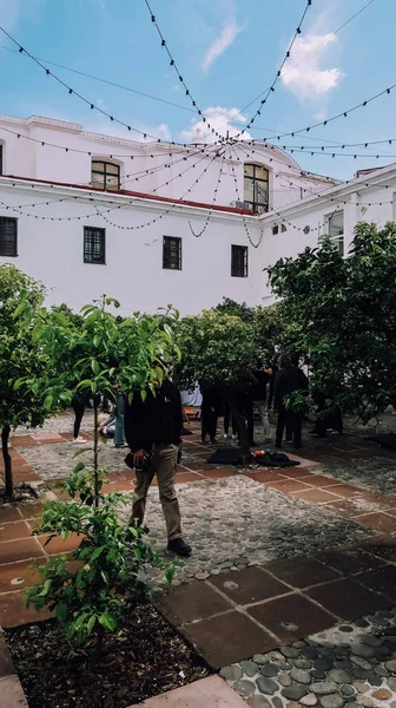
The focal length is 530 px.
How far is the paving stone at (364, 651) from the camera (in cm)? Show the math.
Edge pixels: (351, 648), (374, 654)
True size: about 14.6 cm
Size in the image = sqrt((374 - 351)^2 + (654 - 648)^2) = 24 px
Distance = focal length * true size / size in the image = 530 * 14.6 / 24 = 322.4 cm
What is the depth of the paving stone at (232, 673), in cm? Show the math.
Edge pixels: (220, 676), (241, 669)
True size: about 12.6 cm
Size in the image = sqrt((241 - 220)^2 + (676 - 669)^2) = 22 px
Distance = focal length * true size / size in the image = 530 * 12.6 / 22 = 303.5 cm
